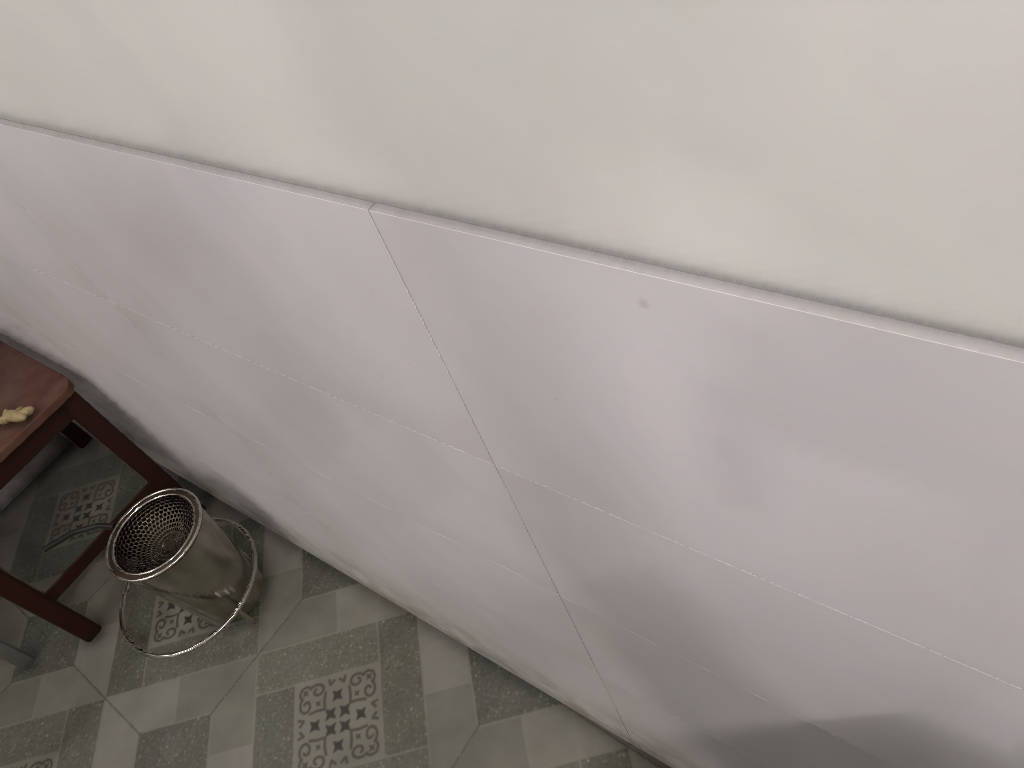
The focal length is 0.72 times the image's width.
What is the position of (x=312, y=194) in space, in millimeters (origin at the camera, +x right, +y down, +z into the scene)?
(-121, -115, 450)

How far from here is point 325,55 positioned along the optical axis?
354mm

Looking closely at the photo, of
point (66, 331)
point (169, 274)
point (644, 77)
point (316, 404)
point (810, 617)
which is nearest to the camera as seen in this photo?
point (644, 77)

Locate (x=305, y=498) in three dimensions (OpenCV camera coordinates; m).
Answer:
(-0.345, 0.191, 1.241)

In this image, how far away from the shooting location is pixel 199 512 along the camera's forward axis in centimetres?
152.5

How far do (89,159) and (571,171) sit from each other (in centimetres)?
47.0

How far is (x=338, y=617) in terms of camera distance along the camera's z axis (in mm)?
1640

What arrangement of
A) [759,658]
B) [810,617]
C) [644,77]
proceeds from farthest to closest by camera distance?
[759,658] → [810,617] → [644,77]

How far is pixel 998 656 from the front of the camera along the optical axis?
420 mm

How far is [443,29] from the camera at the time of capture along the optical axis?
30.1cm

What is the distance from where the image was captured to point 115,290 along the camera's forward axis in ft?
2.88

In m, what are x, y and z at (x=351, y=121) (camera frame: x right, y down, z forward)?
(-0.083, -0.135, 0.382)

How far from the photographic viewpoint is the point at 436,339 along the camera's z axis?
504 mm

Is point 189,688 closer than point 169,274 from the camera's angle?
No

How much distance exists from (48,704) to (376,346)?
5.414 ft

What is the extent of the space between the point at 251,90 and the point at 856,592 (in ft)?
1.51

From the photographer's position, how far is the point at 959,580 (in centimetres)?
38.4

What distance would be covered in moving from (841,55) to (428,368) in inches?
14.72

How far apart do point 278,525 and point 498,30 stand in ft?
5.16

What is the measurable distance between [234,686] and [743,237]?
1.64 metres

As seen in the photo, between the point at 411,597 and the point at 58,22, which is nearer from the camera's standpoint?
the point at 58,22

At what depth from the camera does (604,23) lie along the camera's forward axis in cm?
25.9

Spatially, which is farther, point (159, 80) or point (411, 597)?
point (411, 597)
